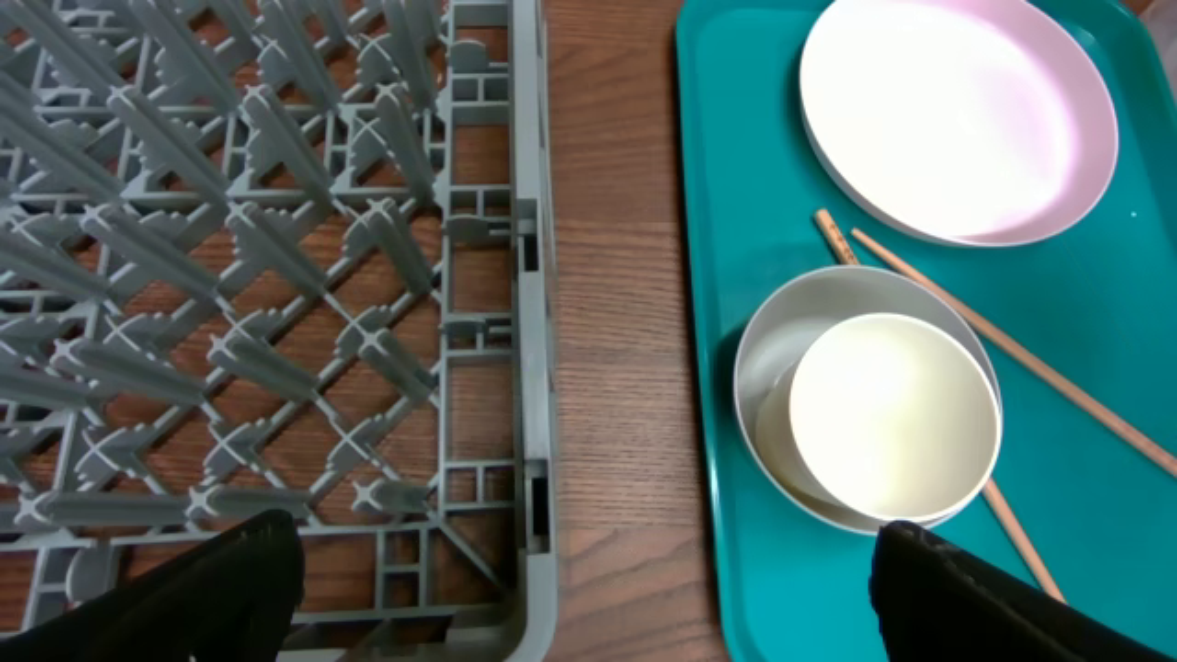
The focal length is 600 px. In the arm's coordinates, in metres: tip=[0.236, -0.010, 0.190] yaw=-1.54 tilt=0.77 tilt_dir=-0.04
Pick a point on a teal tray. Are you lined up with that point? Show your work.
Teal tray: pixel (1076, 293)
Spot straight below the gripper: (566, 533)
Offset right in the picture ≈ 0.287 m
Offset up in the picture ≈ 0.127 m
Picture right, in the arm's axes = (cos(yaw), sin(yaw)) = (cos(-1.54), sin(-1.54)) = (0.031, -1.000)
Picture up, in the arm's axes = (-sin(yaw), cos(yaw)) = (1.000, 0.031)
Move = offset right × picture right + offset up × picture up = 0.287 × (0.031, -1.000) + 0.127 × (1.000, 0.031) = (0.136, -0.283) m
Target = tip + move = (0.236, -0.010) + (0.136, -0.283) = (0.372, -0.293) m
Length of the move = √(0.136² + (-0.283)²) = 0.314 m
Lined up (within 0.02 m)? 0.314 ≥ 0.02, so no
